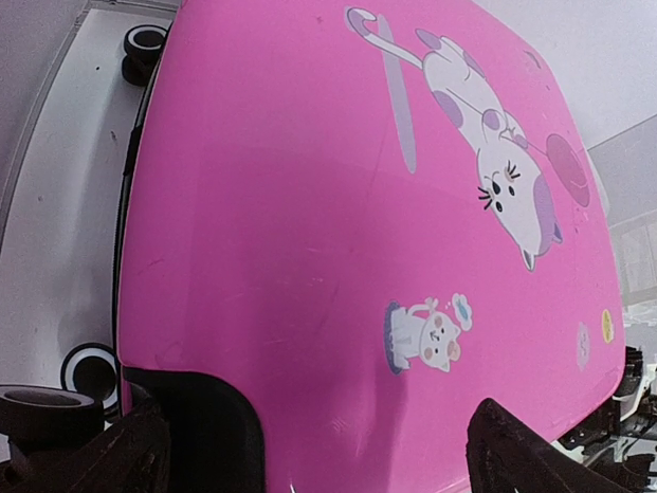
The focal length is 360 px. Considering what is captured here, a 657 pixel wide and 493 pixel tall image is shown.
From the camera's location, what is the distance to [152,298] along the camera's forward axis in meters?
0.09

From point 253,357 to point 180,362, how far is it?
2.1 cm

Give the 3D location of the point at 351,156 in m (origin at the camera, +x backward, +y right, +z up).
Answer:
(-0.137, 0.009, 0.035)

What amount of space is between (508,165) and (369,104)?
0.331 feet

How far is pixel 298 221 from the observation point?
0.390ft

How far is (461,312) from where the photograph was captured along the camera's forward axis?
14.5 centimetres

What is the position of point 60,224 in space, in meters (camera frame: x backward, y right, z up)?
(-0.264, -0.241, 0.018)

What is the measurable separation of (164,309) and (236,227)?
3.3cm

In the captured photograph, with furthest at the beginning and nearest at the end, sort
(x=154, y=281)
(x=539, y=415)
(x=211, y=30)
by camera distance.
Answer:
(x=539, y=415)
(x=211, y=30)
(x=154, y=281)

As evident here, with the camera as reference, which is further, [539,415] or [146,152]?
[539,415]

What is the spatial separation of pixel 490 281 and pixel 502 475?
9.9 cm

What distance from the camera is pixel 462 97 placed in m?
0.19

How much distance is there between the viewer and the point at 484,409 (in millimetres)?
89

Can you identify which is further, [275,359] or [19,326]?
[19,326]

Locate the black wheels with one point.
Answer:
(94,367)

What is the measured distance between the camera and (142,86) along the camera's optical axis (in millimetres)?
337

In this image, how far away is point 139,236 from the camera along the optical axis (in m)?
0.09

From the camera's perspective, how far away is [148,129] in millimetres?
102
